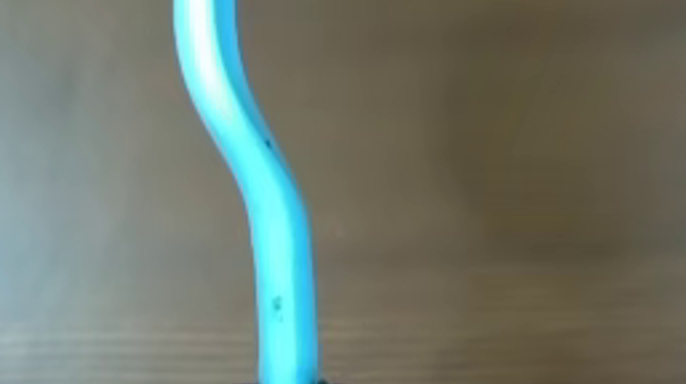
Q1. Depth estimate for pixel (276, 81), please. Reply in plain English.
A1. Pixel (276, 81) appears at a camera distance of 0.205m.

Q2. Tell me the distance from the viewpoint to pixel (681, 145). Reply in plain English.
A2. Judging by eye, pixel (681, 145) is 0.204m from the camera.

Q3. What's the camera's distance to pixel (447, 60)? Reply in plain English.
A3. The scene depth at pixel (447, 60) is 0.206m.

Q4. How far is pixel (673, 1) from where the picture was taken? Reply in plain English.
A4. Pixel (673, 1) is at a depth of 0.208m.

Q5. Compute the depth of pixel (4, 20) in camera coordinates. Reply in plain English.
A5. Pixel (4, 20) is at a depth of 0.206m.

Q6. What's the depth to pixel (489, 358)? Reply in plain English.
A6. Along the camera's viewing axis, pixel (489, 358) is 0.199m out.

